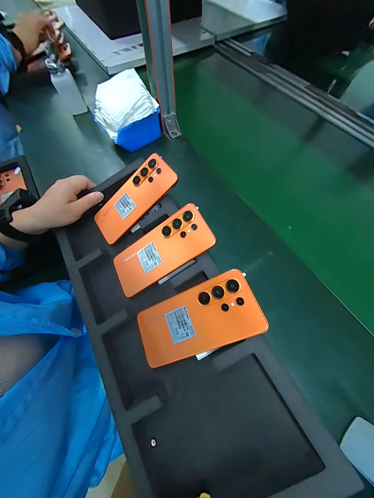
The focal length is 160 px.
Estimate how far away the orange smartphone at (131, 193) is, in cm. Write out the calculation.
Edge pixels: (168, 164), (101, 232)
Actual size across the line of sight: about 16.9 cm
Size in pixels = sqrt((168 - 101)^2 + (232 - 164)^2) = 95 px
Depth = focal length * actual size / size in pixels = 160 * 16.9 / 95 = 28.5 cm
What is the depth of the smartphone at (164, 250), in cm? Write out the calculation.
Edge pixels: (118, 278), (206, 222)
Actual size across the line of sight: about 16.2 cm
Size in pixels = sqrt((206 - 118)^2 + (278 - 222)^2) = 104 px
Depth = focal length * actual size / size in pixels = 160 * 16.2 / 104 = 24.9 cm
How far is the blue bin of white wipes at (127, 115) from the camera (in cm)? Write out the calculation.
Edge pixels: (104, 81), (148, 144)
Actual size across the line of sight: about 18.1 cm
Size in pixels = sqrt((148 - 104)^2 + (144 - 81)^2) = 77 px
Depth = focal length * actual size / size in pixels = 160 * 18.1 / 77 = 37.6 cm
